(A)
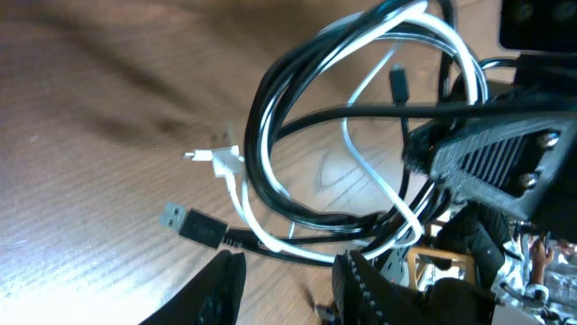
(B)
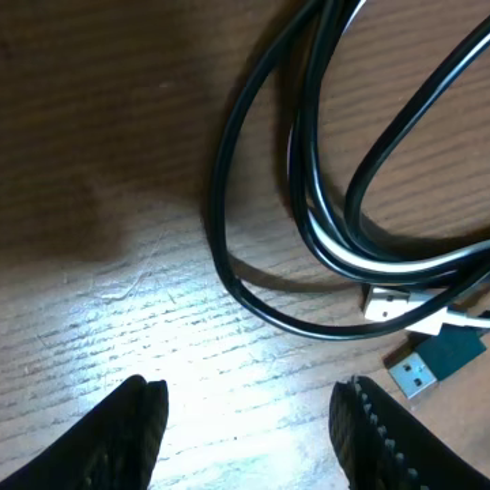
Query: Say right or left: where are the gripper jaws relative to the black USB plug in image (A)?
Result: right
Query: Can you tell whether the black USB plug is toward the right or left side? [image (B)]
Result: right
